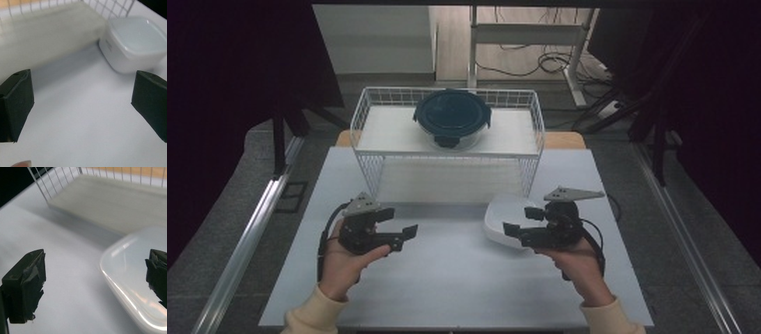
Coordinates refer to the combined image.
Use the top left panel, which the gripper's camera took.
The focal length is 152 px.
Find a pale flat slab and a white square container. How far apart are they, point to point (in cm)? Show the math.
Pale flat slab: at (12, 38), depth: about 29.4 cm
White square container: at (136, 42), depth: about 27.5 cm
Gap in the image plane: about 23.3 cm
Depth gap = 29.4 - 27.5 = 1.9 cm
Straight-line distance = sqrt(gap in the image plane^2 + depth gap^2) = sqrt(23.3^2 + 1.9^2) = 23.4 cm
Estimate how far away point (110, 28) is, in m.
0.288
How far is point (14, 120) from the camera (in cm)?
7.9
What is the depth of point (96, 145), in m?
0.221
